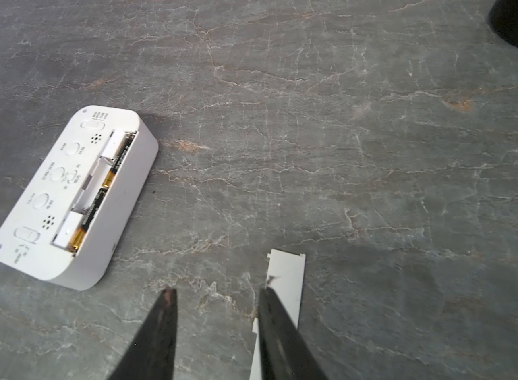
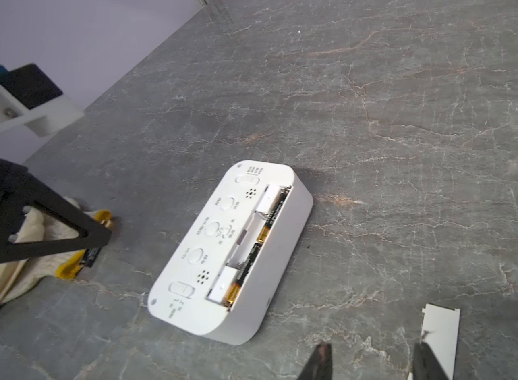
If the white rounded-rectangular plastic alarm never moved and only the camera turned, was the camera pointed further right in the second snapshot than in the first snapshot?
no
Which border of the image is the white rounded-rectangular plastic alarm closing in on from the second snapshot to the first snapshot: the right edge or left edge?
left edge
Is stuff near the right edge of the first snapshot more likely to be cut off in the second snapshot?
yes
